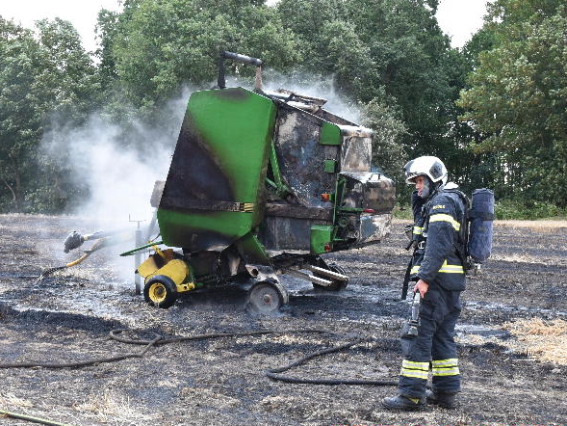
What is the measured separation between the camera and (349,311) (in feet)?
33.7

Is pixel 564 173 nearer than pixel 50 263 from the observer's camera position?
No

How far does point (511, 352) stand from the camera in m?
8.00

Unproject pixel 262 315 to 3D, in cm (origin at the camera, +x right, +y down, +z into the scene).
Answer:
(-26, 124, 975)

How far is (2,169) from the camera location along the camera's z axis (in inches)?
1581

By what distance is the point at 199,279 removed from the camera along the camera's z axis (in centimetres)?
1019

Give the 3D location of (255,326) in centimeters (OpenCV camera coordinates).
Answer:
(-32, 129, 915)

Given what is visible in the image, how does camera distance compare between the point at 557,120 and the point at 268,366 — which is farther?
the point at 557,120

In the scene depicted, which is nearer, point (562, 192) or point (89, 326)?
point (89, 326)

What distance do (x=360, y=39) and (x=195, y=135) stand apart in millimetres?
35608

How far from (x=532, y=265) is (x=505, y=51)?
19.2m

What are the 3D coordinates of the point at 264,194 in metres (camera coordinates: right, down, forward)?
(-0.23, -0.23, 9.78)

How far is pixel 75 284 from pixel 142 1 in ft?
123

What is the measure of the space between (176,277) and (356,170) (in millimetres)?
2626

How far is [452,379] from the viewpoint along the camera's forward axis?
234 inches

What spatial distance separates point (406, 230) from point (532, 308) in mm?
4222

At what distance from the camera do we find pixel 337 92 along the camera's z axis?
3947 centimetres

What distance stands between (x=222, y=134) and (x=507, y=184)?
3211 centimetres

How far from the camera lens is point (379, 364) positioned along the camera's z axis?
7.38m

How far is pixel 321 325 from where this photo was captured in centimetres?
923

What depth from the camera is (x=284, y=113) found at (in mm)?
9758

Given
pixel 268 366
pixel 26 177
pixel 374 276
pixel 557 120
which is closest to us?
pixel 268 366

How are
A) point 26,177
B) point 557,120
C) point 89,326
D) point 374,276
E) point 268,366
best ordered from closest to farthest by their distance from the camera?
point 268,366 → point 89,326 → point 374,276 → point 557,120 → point 26,177
